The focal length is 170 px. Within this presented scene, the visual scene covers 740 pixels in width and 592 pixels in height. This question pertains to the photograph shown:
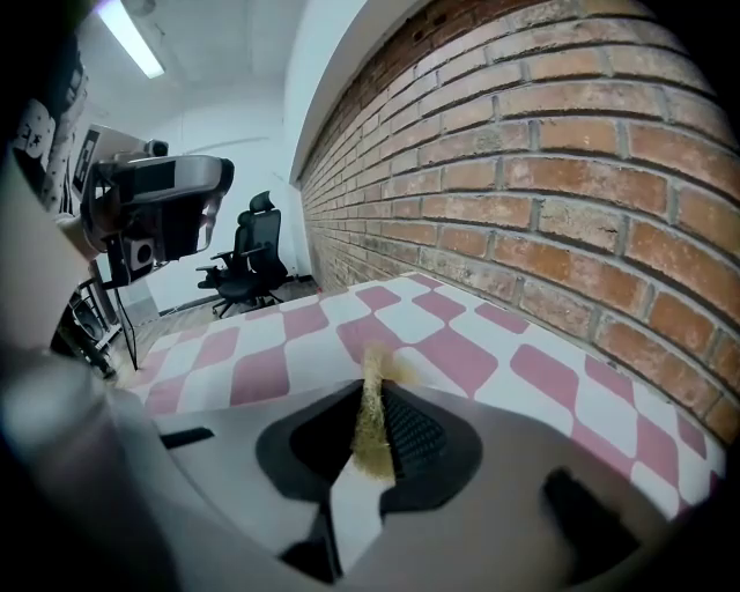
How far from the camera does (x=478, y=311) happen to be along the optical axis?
26.0 centimetres

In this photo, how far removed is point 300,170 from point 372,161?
161.3 cm

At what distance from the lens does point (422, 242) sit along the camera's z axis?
408 mm

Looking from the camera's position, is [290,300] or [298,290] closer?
[290,300]

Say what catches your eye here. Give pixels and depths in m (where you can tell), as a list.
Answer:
- brick wall (555,175)
- office chair (245,265): 1.618 m
- sponge (372,422)

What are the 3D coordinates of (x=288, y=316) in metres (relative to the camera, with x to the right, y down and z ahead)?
(-0.143, 0.029, 0.272)

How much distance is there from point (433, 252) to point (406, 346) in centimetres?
26.7

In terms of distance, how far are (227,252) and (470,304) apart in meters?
2.099

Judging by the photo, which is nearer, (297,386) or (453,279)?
(297,386)

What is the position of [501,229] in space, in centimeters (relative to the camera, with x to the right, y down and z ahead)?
(20.6, -11.3, 23.3)

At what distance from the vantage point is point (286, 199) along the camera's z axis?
2.076 meters

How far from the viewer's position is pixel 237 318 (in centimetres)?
26.7

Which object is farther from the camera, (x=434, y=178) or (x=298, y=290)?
(x=298, y=290)

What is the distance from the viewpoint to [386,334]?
22.3 centimetres

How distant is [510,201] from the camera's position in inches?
8.07

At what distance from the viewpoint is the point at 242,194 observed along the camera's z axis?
182.8cm

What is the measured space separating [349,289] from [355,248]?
0.487 m

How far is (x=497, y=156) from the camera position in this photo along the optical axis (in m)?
0.192
